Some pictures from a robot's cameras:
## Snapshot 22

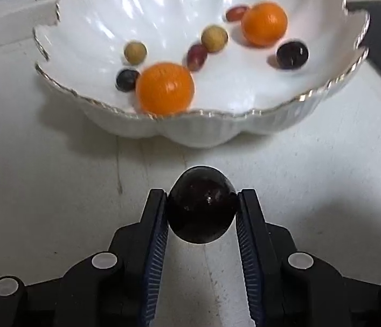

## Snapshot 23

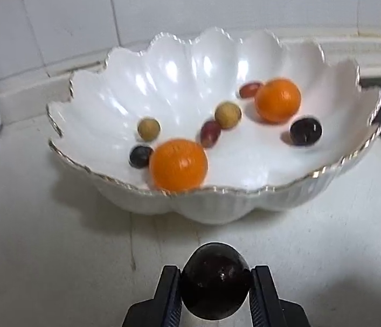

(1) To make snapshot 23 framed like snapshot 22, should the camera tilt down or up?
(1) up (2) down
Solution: 2
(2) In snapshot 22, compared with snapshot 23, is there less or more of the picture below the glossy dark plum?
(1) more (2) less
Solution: 1
